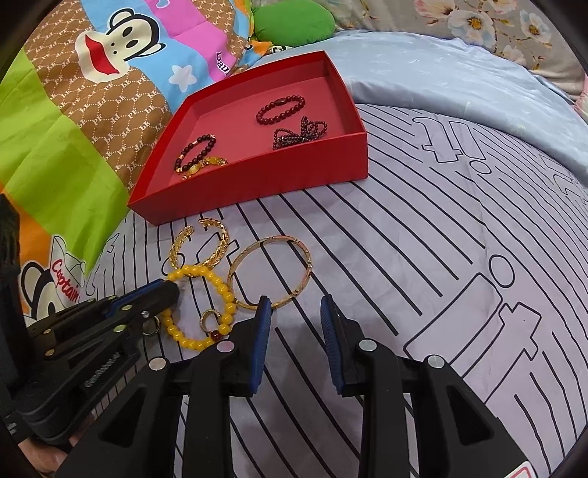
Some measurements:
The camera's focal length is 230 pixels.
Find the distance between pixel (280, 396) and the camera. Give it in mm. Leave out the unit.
107
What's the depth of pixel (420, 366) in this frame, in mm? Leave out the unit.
66
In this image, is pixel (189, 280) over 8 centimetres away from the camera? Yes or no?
yes
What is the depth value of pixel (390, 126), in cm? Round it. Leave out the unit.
23
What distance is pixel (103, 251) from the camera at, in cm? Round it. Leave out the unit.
24
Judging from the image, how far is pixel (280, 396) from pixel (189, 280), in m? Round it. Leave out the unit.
0.11
